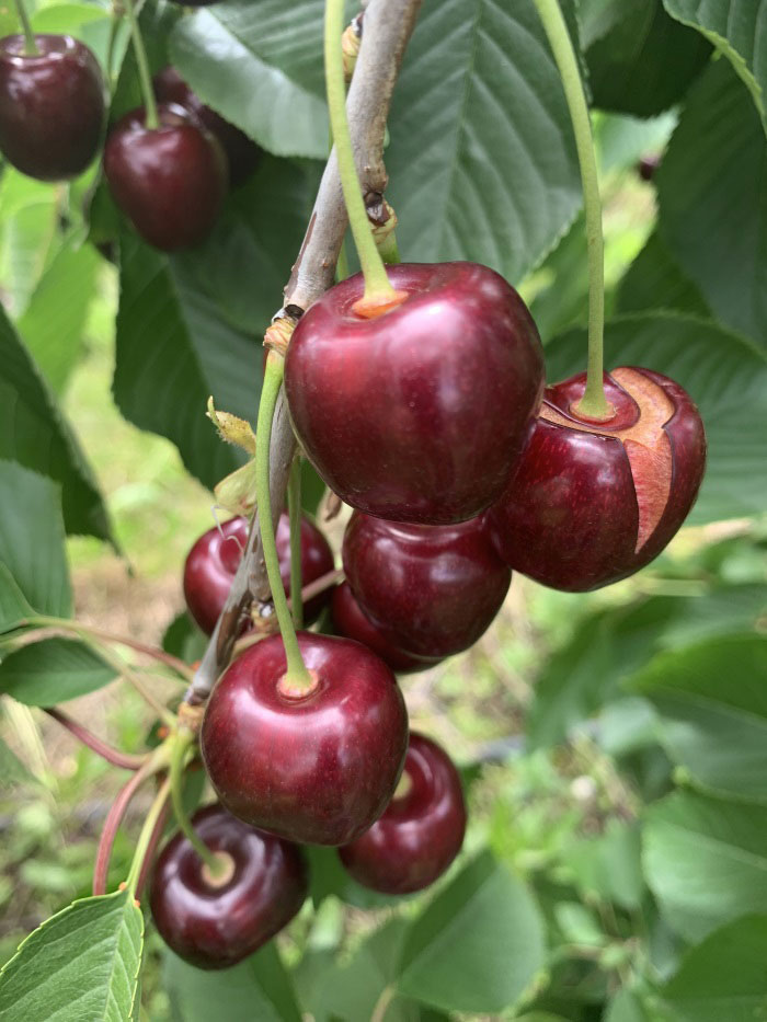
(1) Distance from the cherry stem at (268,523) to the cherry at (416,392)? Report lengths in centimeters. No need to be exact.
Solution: Straight line: 3 centimetres.
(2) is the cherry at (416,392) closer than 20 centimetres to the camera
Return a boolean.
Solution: True
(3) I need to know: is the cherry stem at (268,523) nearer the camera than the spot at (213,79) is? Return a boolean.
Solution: True
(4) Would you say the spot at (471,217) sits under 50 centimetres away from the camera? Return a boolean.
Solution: True
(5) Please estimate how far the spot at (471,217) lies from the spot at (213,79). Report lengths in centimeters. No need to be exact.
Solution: Best guess: 5 centimetres.
